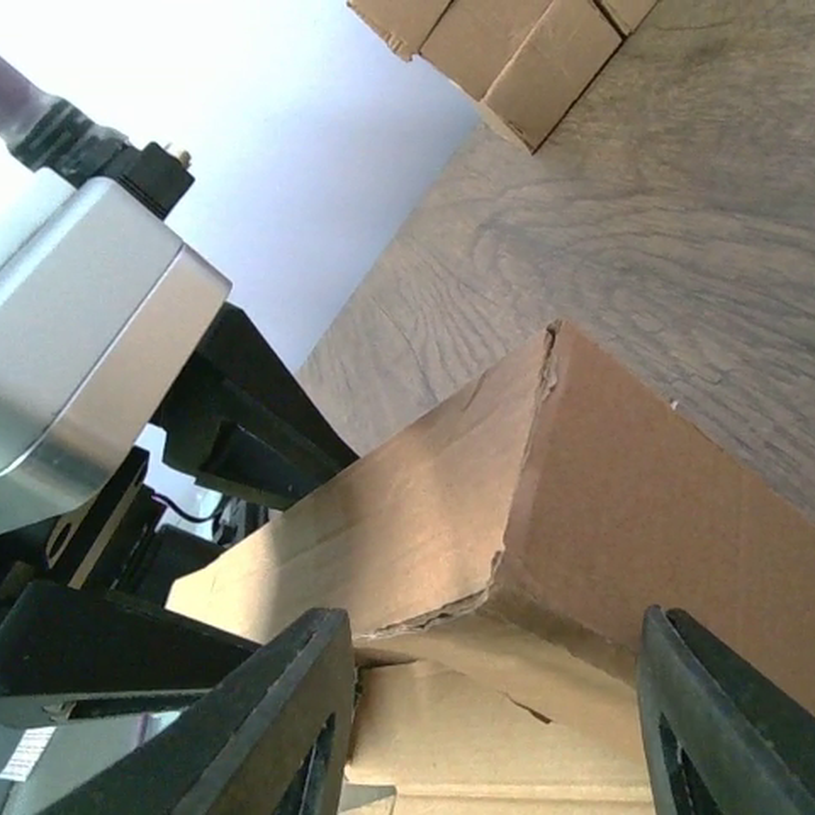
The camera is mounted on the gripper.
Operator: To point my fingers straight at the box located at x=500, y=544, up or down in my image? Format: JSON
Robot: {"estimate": "up"}
